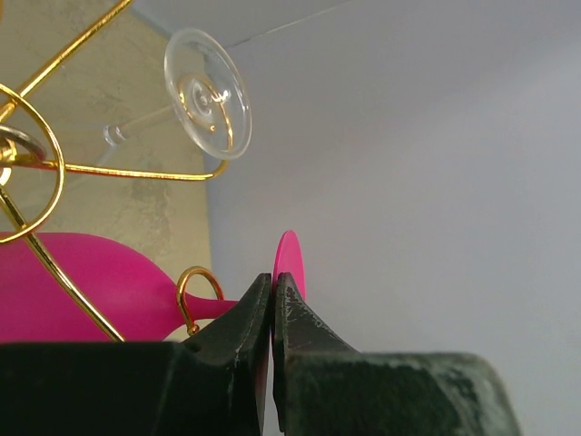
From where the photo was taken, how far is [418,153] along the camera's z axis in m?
0.611

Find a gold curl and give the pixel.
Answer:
[201, 269]

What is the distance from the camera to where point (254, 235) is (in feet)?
2.393

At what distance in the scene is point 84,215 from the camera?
18.75 inches

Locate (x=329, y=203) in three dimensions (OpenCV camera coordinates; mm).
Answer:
(66, -34, 670)

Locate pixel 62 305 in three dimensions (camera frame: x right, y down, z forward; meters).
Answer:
(-0.106, 0.039, 0.160)

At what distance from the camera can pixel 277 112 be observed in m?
0.718

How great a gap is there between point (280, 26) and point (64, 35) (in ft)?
1.312

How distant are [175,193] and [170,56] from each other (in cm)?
50.3

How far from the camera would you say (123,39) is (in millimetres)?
573

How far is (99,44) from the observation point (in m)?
0.529

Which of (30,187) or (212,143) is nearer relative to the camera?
(212,143)

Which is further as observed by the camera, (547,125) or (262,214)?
(262,214)

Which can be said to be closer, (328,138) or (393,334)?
(393,334)

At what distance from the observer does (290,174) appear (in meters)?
0.702

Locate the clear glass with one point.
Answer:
(207,91)

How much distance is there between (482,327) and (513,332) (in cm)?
4.5

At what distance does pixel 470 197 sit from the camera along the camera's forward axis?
0.580 meters

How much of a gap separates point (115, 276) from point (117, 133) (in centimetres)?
43.8
